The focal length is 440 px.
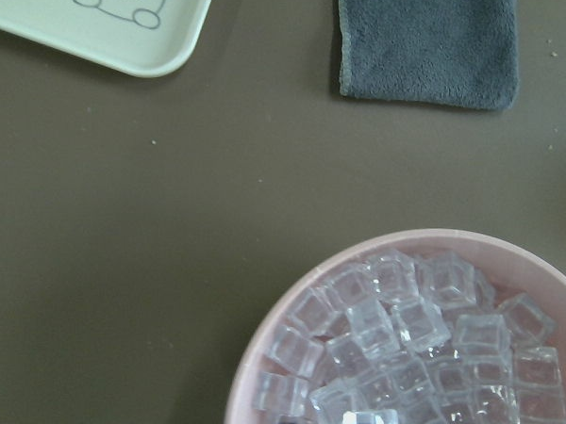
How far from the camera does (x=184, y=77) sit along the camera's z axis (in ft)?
0.977

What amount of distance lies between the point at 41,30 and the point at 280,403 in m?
0.281

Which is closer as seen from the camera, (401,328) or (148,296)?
(401,328)

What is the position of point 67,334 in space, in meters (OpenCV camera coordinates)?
(-0.140, 0.080, 0.285)

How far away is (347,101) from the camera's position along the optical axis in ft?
0.999

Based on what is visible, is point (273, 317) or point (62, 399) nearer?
point (273, 317)

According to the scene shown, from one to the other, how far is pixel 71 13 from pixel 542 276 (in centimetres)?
32.5

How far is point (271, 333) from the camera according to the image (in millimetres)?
211

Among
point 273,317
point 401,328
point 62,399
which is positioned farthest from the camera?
point 62,399

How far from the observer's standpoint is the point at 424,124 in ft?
1.008

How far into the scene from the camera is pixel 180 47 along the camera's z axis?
11.46 inches

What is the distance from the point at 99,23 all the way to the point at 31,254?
16.0cm

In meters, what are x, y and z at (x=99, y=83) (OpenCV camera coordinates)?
(-0.123, -0.086, 0.294)

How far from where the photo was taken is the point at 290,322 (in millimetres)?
240

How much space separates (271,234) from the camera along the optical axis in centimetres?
29.7

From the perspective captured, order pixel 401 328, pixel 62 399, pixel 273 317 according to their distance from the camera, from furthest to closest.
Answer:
pixel 62 399
pixel 401 328
pixel 273 317

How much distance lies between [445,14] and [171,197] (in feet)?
0.745

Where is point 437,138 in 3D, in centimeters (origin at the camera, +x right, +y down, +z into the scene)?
(10.9, -5.2, 30.7)

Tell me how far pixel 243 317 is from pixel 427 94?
0.196m

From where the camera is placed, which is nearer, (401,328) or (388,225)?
(401,328)

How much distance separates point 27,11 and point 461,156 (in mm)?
311

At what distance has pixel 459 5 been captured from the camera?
301 millimetres

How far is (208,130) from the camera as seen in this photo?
0.976ft
